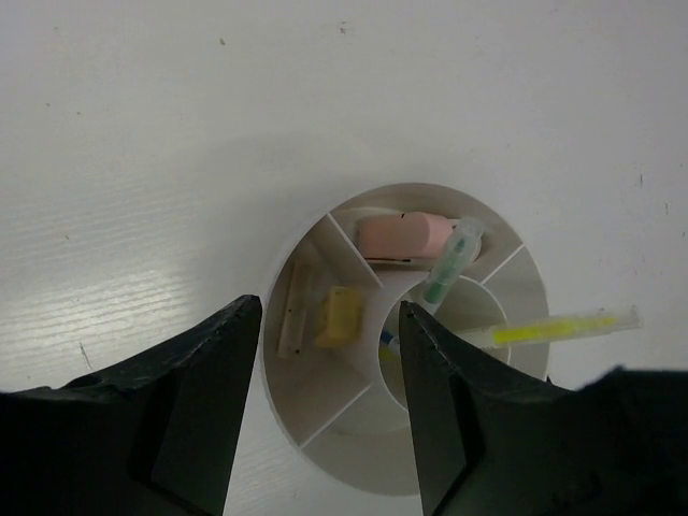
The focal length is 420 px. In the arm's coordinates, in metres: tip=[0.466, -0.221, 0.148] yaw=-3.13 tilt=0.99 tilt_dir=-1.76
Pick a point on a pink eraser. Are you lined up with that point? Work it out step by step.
Pink eraser: pixel (406, 235)
Where the gripper would land, going straight down: (291, 304)
Offset right in the picture ≈ 0.050 m
Offset up in the picture ≈ 0.033 m
Picture right, in the arm's axes = (cos(yaw), sin(yaw)) = (cos(-3.13), sin(-3.13)) = (-1.000, -0.012)
Picture up, in the arm's axes = (-sin(yaw), cos(yaw)) = (0.012, -1.000)
Move = offset right × picture right + offset up × picture up = 0.050 × (-1.000, -0.012) + 0.033 × (0.012, -1.000) = (-0.050, -0.034) m
New position = tip + move = (0.466, -0.221) + (-0.050, -0.034) = (0.416, -0.255) m
Length of the move = √((-0.050)² + (-0.034)²) = 0.060 m
Lined up (within 0.02 m)? 0.060 ≥ 0.02, so no
